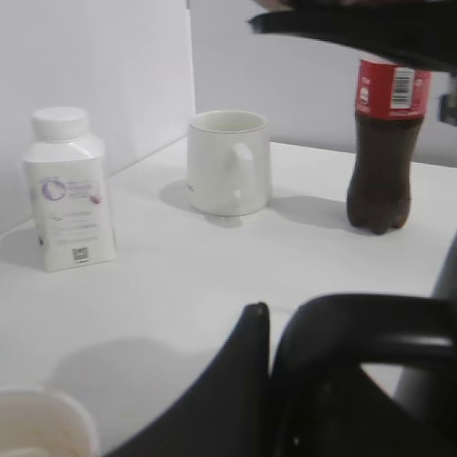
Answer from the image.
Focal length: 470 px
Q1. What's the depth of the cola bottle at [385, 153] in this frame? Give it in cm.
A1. ~42.6 cm.

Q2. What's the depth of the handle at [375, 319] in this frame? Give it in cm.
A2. ~7.6 cm.

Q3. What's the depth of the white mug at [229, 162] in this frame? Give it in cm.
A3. ~44.9 cm.

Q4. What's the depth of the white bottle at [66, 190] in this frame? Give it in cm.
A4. ~36.0 cm.

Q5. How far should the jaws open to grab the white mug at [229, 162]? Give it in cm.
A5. ~8.5 cm.

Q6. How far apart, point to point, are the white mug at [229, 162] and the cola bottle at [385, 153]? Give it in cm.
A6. ~14.5 cm.

